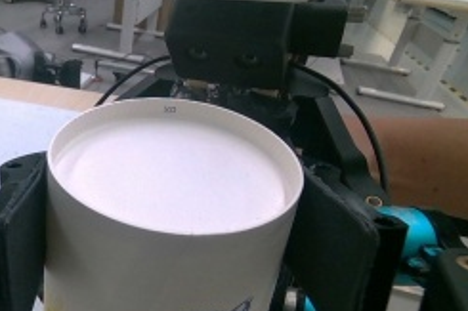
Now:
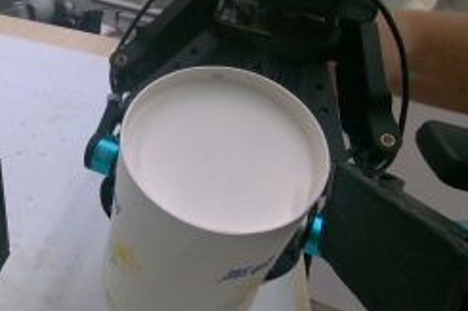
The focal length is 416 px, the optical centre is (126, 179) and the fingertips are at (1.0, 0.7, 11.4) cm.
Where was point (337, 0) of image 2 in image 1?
[286, 77]
